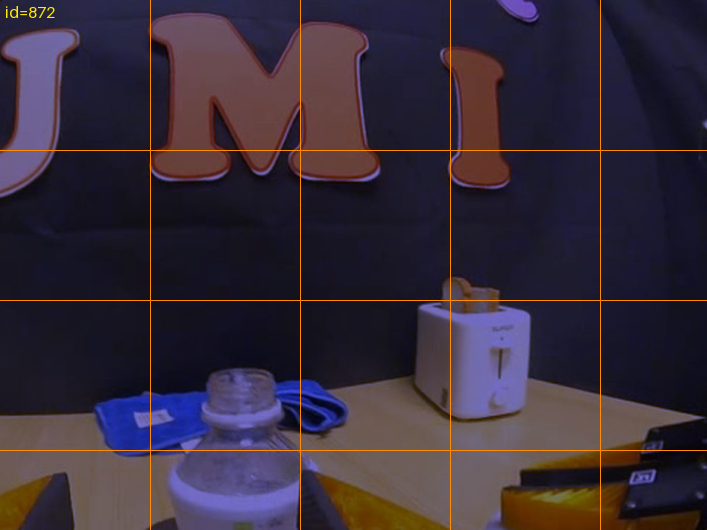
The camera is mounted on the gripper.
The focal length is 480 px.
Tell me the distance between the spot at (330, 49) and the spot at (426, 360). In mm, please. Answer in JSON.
{"estimate_mm": 562}
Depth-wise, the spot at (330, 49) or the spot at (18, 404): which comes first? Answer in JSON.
{"estimate": "spot at (18, 404)"}
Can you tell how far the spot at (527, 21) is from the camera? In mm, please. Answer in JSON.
{"estimate_mm": 882}
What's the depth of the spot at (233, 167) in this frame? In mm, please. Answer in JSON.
{"estimate_mm": 616}
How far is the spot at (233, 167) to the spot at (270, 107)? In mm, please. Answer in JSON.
{"estimate_mm": 117}
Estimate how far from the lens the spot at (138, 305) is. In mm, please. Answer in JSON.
{"estimate_mm": 583}
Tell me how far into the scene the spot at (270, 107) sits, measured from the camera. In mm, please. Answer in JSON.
{"estimate_mm": 632}
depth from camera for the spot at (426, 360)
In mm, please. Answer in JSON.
{"estimate_mm": 714}
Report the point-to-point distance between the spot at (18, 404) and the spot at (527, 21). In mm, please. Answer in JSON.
{"estimate_mm": 1301}
